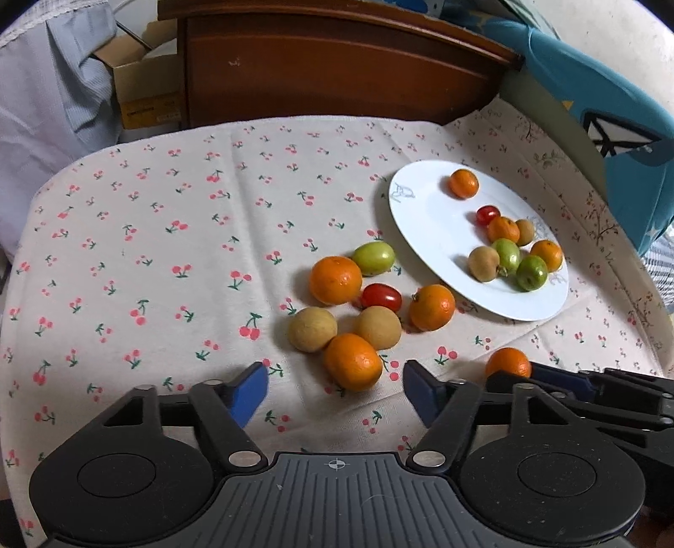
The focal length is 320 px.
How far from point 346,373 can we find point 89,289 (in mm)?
189

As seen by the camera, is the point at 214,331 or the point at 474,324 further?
the point at 474,324

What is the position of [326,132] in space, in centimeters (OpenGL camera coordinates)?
(-1.3, 18.5, -33.4)

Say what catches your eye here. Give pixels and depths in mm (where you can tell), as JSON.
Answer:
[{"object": "white plate", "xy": [429, 219], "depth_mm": 271}, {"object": "dark wooden headboard", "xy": [329, 71], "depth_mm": 332}, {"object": "cardboard box", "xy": [139, 92], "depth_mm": 368}, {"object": "blue cushion", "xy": [623, 139]}, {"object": "green fruit", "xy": [373, 258], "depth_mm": 217}, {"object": "cherry-print cloth", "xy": [147, 252], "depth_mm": 202}]

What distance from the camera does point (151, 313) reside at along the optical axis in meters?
0.178

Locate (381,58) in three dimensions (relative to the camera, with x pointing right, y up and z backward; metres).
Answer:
(0.056, 0.300, -0.324)

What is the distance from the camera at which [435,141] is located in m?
0.383

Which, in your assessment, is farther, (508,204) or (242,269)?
(508,204)

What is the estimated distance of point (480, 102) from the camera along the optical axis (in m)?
0.394

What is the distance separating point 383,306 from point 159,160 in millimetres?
259

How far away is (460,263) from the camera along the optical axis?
246 mm

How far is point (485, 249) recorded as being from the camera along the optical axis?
229mm

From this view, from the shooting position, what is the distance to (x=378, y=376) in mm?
163

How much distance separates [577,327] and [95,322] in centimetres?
40.2

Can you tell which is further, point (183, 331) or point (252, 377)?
point (183, 331)

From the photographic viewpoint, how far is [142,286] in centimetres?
18.6

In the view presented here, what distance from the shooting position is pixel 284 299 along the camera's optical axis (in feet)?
0.664

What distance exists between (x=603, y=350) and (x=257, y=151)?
1.342ft
